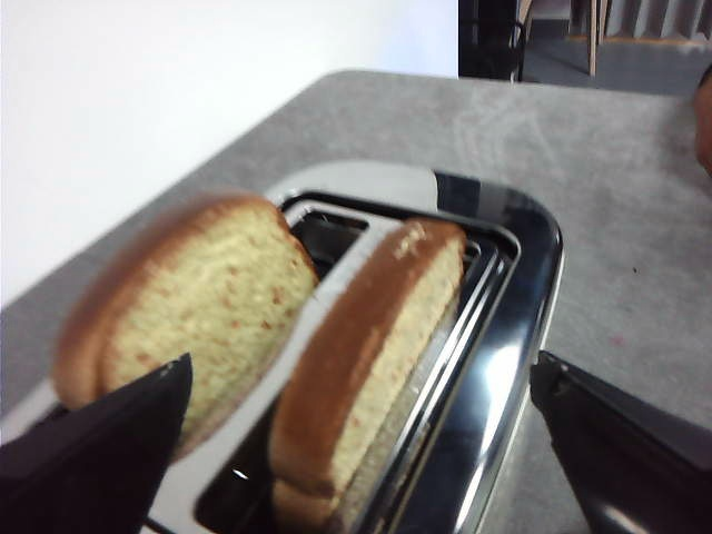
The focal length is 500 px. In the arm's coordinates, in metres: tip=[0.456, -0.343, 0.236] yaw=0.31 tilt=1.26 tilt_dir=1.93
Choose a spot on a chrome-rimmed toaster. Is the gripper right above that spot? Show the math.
Chrome-rimmed toaster: at (495, 356)
Spot straight below the gripper: (364, 371)
Offset right in the image ≈ 0.040 m
Offset up in the image ≈ 0.031 m
Image right, in the arm's axes = (cos(yaw), sin(yaw)) = (cos(0.31), sin(0.31)) = (0.952, 0.305)
Image up, in the arm's axes = (-sin(yaw), cos(yaw)) = (-0.305, 0.952)
Move = offset right × image right + offset up × image up = 0.040 × (0.952, 0.305) + 0.031 × (-0.305, 0.952) = (0.029, 0.042) m
New position = tip + move = (0.456, -0.343) + (0.029, 0.042) = (0.485, -0.301) m
Distance to move = √(0.029² + 0.042²) = 0.051 m
Lined up (within 0.02 m)? 0.051 ≥ 0.02, so no
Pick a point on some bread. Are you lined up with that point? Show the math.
Bread: at (367, 356)
Spot straight below the gripper: (364, 371)
Offset right in the image ≈ 0.001 m
Offset up in the image ≈ 0.003 m
Image right, in the arm's axes = (cos(yaw), sin(yaw)) = (cos(0.31), sin(0.31)) = (0.952, 0.305)
Image up, in the arm's axes = (-sin(yaw), cos(yaw)) = (-0.305, 0.952)
Move = offset right × image right + offset up × image up = 0.001 × (0.952, 0.305) + 0.003 × (-0.305, 0.952) = (0.000, 0.003) m
New position = tip + move = (0.456, -0.343) + (0.000, 0.003) = (0.456, -0.340) m
Distance to move = √(0.000² + 0.003²) = 0.003 m
Lined up (within 0.02 m)? 0.003 < 0.02, so yes
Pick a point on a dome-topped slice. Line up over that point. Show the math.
Dome-topped slice: at (190, 306)
Spot straight below the gripper: (364, 371)
Offset right in the image ≈ -0.065 m
Offset up in the image ≈ 0.047 m
Image right, in the arm's axes = (cos(yaw), sin(yaw)) = (cos(0.31), sin(0.31)) = (0.952, 0.305)
Image up, in the arm's axes = (-sin(yaw), cos(yaw)) = (-0.305, 0.952)
Move = offset right × image right + offset up × image up = -0.065 × (0.952, 0.305) + 0.047 × (-0.305, 0.952) = (-0.076, 0.025) m
New position = tip + move = (0.456, -0.343) + (-0.076, 0.025) = (0.380, -0.318) m
Distance to move = √((-0.076)² + 0.025²) = 0.080 m
Already lined up (within 0.02 m)? 0.080 ≥ 0.02, so no
